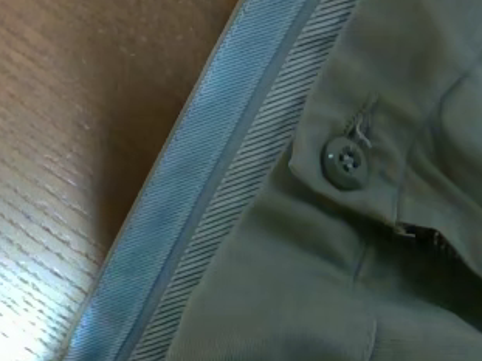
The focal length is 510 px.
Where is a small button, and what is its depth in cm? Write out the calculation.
Pixel: (344, 160)
Endpoints: (345, 137), (345, 189)
Apparent size = 189 - 137 = 52 px
Actual size ≈ 1.5 cm
Distance from the camera = focal length * actual size / apparent size = 510 * 1.5 / 52 = 14.7 cm
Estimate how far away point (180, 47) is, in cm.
14.6
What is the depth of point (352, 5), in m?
0.136
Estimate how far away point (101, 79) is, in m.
0.145
